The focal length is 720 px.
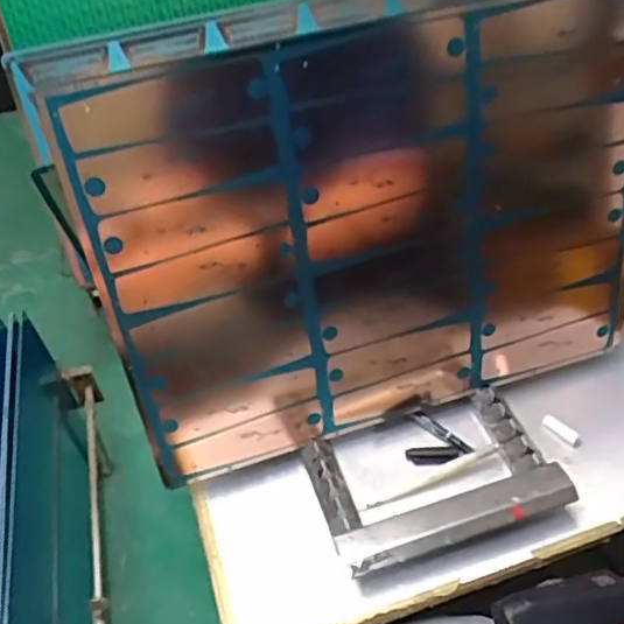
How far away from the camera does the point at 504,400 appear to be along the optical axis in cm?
66.8

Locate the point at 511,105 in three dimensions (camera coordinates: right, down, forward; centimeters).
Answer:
(15.5, -16.0, 56.1)

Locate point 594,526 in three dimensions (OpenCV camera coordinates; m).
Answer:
(0.229, 0.174, 0.584)

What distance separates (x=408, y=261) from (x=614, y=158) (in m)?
0.187

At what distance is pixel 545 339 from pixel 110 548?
773 mm

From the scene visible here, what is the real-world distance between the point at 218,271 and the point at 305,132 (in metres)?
0.119

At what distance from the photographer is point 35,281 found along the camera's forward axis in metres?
1.571

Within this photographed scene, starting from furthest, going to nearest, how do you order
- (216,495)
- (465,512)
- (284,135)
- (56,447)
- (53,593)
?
(56,447), (53,593), (216,495), (465,512), (284,135)

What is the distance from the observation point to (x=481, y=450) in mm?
628

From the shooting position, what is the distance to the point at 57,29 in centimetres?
79.9

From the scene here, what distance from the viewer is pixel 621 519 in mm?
588

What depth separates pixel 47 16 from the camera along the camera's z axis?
798mm

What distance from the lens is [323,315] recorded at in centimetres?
58.2

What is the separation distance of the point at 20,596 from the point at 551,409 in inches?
26.01

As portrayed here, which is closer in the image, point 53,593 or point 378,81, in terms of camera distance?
point 378,81

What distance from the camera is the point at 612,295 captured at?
66.8 centimetres

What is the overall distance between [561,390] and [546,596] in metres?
0.361

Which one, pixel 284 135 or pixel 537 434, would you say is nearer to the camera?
pixel 284 135

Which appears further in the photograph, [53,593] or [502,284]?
[53,593]

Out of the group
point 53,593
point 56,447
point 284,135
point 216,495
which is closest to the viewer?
point 284,135

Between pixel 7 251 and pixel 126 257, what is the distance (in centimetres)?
132.4

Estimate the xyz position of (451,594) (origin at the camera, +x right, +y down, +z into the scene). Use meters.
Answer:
(0.109, 0.219, 0.561)

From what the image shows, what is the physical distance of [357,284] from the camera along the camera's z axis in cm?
58.4
